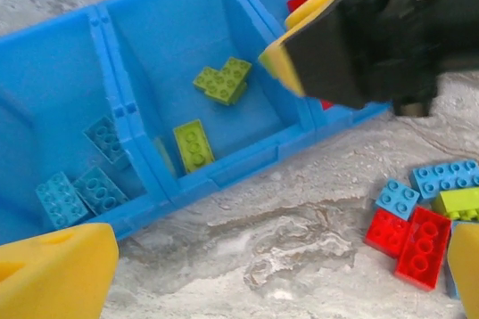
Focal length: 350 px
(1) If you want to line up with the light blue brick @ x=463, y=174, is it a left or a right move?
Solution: Right.
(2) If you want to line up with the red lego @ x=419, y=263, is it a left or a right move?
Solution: Right.
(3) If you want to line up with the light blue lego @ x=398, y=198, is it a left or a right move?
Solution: Right.
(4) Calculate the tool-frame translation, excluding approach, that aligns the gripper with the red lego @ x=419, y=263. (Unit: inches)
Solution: Right by 4.7 inches / down by 6.9 inches.
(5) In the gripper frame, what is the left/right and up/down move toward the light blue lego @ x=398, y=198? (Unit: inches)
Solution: Right by 4.5 inches / down by 5.8 inches.
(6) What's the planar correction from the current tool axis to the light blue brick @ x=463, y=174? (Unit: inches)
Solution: Right by 7.1 inches / down by 5.2 inches.
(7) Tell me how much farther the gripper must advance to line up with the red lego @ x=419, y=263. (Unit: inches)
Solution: 5.7 inches.
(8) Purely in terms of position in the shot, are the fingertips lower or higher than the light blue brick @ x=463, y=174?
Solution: Lower.
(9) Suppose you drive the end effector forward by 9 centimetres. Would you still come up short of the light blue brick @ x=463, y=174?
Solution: Yep.
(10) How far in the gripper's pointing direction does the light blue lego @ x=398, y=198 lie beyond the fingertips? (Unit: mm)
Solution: 198 millimetres.
